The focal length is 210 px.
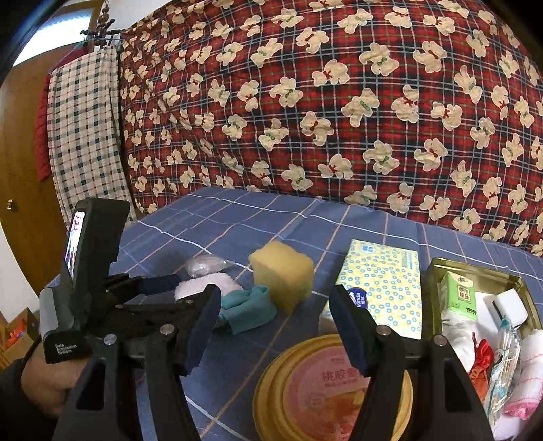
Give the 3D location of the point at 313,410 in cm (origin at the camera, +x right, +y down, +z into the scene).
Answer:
(2.4, 10.8, 9.1)

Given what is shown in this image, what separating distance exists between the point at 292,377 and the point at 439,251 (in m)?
0.34

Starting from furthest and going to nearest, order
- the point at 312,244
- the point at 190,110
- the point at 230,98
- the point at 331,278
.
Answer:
the point at 190,110 > the point at 230,98 > the point at 312,244 > the point at 331,278

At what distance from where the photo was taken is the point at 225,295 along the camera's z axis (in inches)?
8.26

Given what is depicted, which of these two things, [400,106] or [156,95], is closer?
[400,106]

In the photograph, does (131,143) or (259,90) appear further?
(131,143)

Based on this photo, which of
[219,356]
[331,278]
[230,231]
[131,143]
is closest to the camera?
[219,356]

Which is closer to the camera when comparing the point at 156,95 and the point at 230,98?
the point at 230,98

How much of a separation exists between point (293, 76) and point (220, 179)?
0.38 metres

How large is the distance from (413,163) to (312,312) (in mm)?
348

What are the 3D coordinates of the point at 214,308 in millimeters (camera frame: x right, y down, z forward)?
(-32, 40, 104)

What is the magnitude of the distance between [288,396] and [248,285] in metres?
0.17

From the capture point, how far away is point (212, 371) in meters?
0.16

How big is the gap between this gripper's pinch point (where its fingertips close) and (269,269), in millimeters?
86

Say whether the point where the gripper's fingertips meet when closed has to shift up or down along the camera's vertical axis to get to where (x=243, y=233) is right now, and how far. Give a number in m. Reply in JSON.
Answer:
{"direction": "up", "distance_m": 0.036}

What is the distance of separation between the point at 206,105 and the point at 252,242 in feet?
1.33

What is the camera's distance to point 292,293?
20.6 centimetres

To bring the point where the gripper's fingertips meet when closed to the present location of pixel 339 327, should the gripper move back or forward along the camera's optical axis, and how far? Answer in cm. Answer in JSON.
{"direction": "back", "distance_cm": 3.4}

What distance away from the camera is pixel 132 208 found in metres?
0.81

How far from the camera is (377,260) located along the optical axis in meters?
0.21

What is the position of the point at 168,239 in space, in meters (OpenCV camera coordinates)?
(-0.203, 0.011, 0.367)

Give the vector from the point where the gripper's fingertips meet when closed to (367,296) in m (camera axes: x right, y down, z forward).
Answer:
(0.082, 0.019, 0.038)

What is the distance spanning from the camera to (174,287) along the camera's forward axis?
0.737 ft

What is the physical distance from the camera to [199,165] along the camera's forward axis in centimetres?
63.3

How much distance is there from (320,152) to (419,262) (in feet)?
0.95

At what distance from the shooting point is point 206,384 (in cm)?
14.8

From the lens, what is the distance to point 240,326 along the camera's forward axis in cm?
19.4
